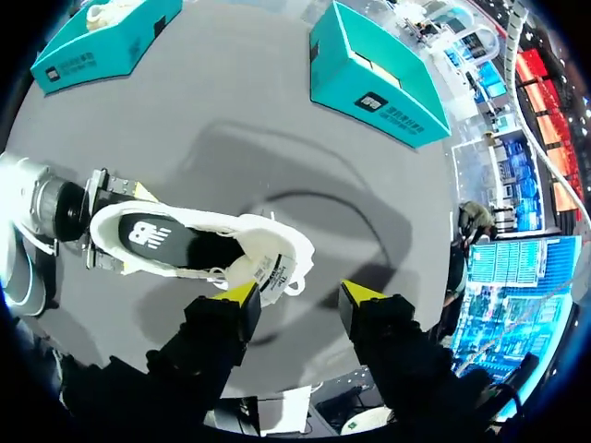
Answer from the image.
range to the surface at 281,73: 339 mm
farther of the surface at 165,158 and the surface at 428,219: the surface at 428,219
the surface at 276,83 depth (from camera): 333 mm
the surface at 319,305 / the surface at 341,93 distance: 406 mm
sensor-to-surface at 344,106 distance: 368 mm
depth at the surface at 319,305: 329 mm
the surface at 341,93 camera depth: 328 mm
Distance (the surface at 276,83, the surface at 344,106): 151 mm
